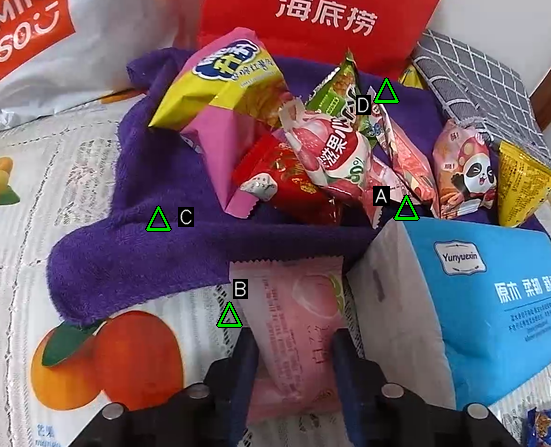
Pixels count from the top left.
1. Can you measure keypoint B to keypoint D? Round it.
0.28 m
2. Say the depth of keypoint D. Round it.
0.27 m
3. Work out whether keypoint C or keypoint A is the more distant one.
keypoint A
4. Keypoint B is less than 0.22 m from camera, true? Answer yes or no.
yes
